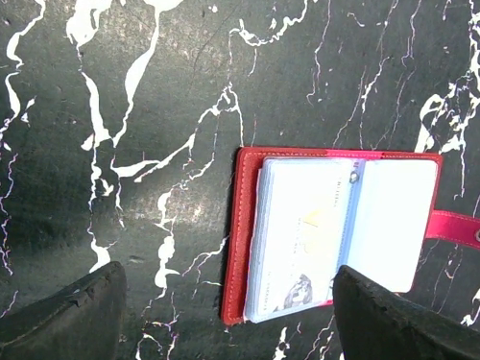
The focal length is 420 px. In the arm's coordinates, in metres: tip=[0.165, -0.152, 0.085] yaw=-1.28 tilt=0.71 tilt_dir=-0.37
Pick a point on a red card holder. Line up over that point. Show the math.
Red card holder: at (467, 230)
Where the gripper would land: (163, 216)
Error right in the picture ≈ 0.215 m
Error up in the picture ≈ -0.036 m
Picture right, in the arm's axes = (cos(yaw), sin(yaw)) = (cos(-1.28), sin(-1.28)) = (0.287, -0.958)
Picture up, in the arm's axes = (-sin(yaw), cos(yaw)) = (0.958, 0.287)
Move = error right × picture right + error up × picture up = 0.215 × (0.287, -0.958) + (-0.036) × (0.958, 0.287) = (0.027, -0.216) m
Goal = tip + move = (0.165, -0.152) + (0.027, -0.216) = (0.192, -0.368) m
Distance to move = √(0.027² + (-0.216)²) = 0.218 m
Already lined up (within 0.02 m)? 0.218 ≥ 0.02, so no
